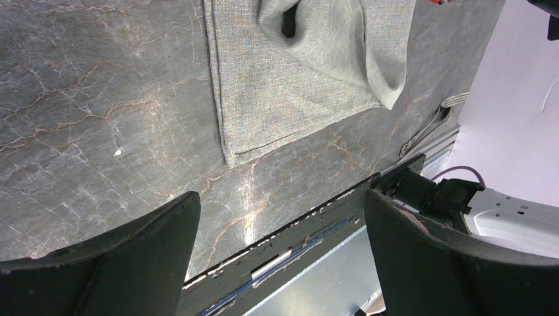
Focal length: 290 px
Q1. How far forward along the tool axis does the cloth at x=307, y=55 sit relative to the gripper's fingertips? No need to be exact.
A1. Still 14 cm.

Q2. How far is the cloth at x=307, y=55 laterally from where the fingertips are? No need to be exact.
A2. 2 cm right or so.

